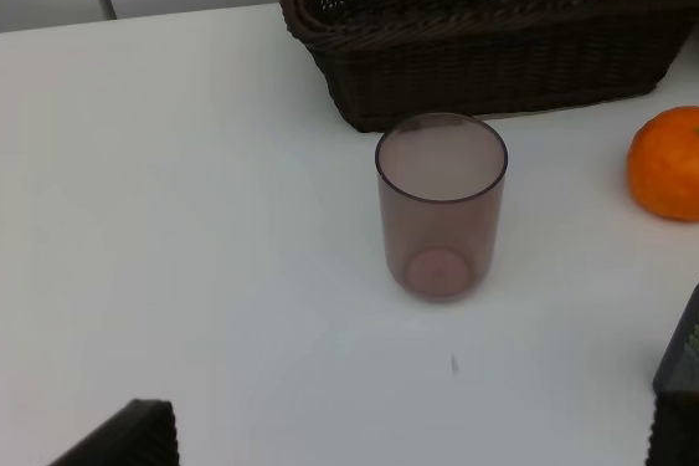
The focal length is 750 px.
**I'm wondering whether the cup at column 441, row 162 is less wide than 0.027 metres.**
no

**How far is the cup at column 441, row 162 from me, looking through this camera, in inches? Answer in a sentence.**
From the lens, the cup at column 441, row 162 is about 16.8 inches away.

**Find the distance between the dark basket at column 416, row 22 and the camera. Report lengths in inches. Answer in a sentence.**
From the viewpoint of this photo, the dark basket at column 416, row 22 is 18.3 inches away.

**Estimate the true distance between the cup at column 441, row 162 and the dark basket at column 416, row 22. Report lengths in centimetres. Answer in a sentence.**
A straight line from the cup at column 441, row 162 to the dark basket at column 416, row 22 would be 9.7 centimetres long.

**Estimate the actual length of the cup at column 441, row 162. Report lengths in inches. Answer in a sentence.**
End to end, the cup at column 441, row 162 spans about 4.3 inches.

